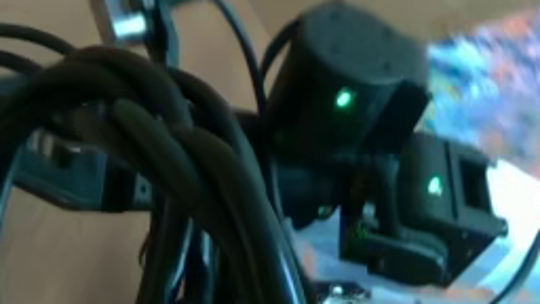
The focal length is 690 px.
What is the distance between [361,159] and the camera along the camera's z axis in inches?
13.71

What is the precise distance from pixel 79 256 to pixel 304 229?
223mm

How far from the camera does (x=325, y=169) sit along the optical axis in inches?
13.88

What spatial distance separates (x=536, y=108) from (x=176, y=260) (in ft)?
3.26

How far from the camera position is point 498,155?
3.503 feet

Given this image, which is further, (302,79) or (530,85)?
(530,85)

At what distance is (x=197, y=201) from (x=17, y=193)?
0.42m

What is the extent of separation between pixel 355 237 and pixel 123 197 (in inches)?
4.62

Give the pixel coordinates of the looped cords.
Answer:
(81, 212)

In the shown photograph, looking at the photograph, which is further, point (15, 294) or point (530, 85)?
point (530, 85)

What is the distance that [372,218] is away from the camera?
1.167 ft

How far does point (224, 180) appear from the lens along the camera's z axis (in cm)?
9.9

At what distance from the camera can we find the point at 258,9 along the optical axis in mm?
979

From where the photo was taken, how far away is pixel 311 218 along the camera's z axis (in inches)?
14.51

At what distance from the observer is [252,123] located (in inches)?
13.86

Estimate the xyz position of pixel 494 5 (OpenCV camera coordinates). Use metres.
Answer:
(0.310, -0.202, 0.919)

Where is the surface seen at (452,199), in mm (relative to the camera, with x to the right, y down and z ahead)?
(98, 25, 367)
